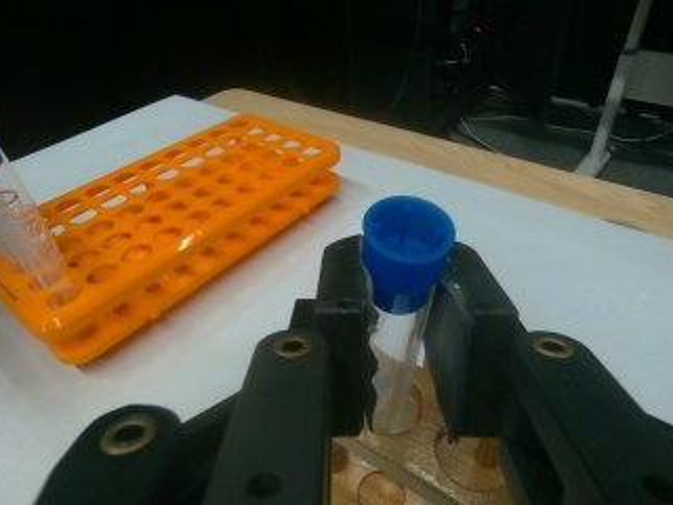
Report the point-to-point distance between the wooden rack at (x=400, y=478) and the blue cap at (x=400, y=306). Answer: roughly 7.9cm
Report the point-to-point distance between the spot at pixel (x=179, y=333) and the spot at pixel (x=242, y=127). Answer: roughly 20.1cm
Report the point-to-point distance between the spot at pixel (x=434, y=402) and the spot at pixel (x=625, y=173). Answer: roughly 172.0cm
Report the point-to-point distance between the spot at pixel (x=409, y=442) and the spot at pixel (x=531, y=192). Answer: roughly 34.4cm
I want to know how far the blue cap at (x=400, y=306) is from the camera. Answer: roughly 7.8cm
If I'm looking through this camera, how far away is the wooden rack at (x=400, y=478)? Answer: roughly 13.2cm
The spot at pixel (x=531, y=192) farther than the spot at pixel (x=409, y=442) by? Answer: roughly 28.4cm
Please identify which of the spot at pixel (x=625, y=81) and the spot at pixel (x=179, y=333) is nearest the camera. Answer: the spot at pixel (x=179, y=333)
